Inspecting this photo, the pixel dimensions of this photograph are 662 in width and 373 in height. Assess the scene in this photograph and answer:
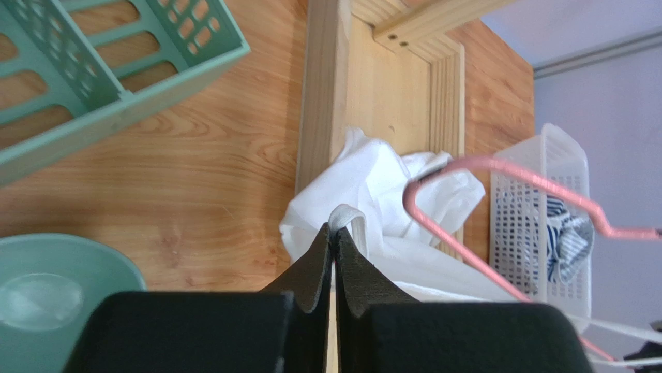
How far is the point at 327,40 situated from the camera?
0.325 m

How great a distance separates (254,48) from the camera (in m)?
0.316

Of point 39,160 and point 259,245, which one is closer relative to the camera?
point 39,160

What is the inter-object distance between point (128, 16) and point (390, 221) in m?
0.313

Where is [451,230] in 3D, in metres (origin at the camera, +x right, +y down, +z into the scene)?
(0.153, 0.054, 0.441)

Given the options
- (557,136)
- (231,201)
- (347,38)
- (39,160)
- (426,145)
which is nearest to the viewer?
(39,160)

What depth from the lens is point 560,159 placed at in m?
0.684

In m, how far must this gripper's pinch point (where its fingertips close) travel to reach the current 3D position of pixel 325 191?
0.153

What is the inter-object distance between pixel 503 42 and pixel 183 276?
745 millimetres

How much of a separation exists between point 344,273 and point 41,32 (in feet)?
0.739

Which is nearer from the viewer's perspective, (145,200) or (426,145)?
(145,200)

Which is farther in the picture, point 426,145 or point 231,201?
point 426,145

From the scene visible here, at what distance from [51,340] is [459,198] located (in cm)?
41.7

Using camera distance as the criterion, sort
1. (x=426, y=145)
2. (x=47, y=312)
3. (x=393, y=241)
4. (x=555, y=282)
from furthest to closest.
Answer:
(x=555, y=282), (x=426, y=145), (x=393, y=241), (x=47, y=312)

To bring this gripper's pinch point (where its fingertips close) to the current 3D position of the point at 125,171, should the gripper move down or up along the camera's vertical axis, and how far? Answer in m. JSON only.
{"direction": "up", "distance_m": 0.032}

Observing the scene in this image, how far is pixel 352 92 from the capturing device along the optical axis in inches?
15.38

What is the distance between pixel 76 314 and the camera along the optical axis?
0.213m

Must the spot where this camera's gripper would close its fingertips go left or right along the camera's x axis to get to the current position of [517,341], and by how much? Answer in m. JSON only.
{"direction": "right", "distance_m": 0.018}

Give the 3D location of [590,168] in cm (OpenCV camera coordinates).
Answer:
(56.2, -4.8, 73.3)

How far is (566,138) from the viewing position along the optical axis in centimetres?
60.5

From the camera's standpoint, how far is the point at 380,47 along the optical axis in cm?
42.7

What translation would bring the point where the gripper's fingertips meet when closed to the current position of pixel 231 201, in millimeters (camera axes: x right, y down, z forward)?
(-91, -9, 145)

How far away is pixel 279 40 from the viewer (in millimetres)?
333

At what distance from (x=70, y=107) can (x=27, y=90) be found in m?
0.022

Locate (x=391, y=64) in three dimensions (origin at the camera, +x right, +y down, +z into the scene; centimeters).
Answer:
(7.4, -16.4, 43.9)

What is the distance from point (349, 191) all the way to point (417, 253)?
110 mm

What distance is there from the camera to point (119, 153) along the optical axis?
9.45 inches
